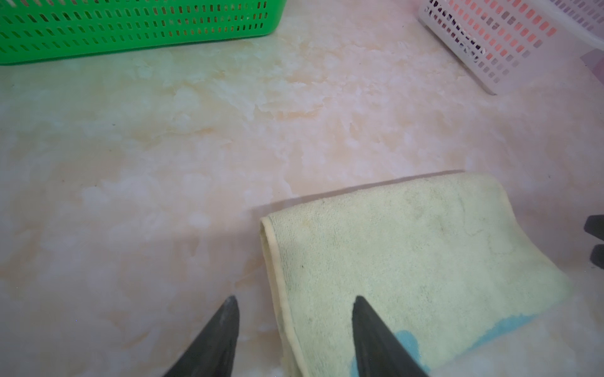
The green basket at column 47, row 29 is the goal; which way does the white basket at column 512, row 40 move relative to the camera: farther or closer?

closer

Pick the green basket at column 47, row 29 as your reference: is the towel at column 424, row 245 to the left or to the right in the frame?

right

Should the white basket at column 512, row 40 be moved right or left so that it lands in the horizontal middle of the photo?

left

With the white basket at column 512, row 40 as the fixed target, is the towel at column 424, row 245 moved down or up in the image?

up

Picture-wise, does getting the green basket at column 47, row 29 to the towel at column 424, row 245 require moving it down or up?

down

